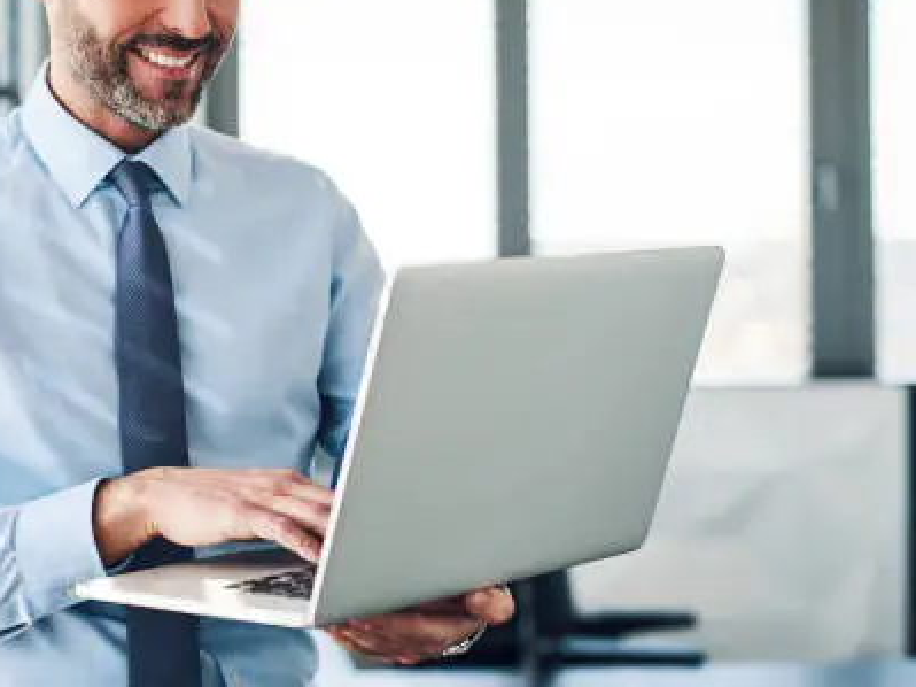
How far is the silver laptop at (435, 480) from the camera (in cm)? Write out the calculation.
Edge pixels: (76, 587), (677, 435)
Actual span: about 35.3 cm
Apparent span = sqrt((677 - 76)^2 + (587 - 435)^2) = 620 px
Focal length: about 1700 px
Distance = focal length * actual span / apparent span = 1700 * 35.3 / 620 = 96.8 cm
